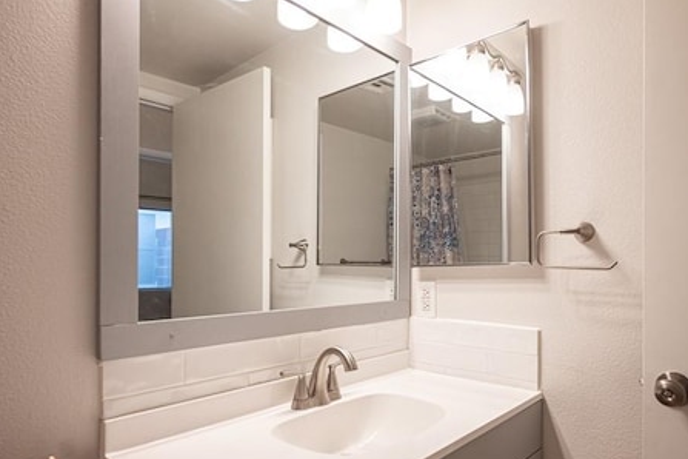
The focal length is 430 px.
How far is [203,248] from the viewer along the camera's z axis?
1.05m

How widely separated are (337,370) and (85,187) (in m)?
0.78

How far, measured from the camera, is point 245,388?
106 centimetres

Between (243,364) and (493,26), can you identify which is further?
(493,26)

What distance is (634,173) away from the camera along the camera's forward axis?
3.31 ft

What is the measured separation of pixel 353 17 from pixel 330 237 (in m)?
0.70

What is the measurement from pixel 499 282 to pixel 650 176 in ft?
1.72

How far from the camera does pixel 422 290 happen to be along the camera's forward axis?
147 centimetres

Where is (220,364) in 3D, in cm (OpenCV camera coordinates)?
(-29, 32, 103)

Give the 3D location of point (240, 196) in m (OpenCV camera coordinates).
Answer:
(-0.26, -0.08, 1.13)

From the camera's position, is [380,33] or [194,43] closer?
[194,43]

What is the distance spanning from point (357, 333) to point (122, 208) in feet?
2.43

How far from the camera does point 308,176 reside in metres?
1.32

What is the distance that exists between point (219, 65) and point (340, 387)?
3.06ft

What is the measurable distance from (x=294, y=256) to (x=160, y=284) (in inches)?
15.1

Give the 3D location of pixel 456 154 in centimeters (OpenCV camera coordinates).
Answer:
(38, -24, 139)

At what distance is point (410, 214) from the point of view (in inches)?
59.6

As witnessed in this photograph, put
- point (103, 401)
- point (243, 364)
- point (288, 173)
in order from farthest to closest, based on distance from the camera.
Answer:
point (288, 173), point (243, 364), point (103, 401)

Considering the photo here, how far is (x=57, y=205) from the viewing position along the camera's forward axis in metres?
0.86

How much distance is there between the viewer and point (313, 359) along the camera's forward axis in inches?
47.6

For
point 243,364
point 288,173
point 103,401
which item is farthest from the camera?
point 288,173

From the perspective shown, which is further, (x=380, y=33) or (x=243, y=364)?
(x=380, y=33)

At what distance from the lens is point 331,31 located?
1357 mm
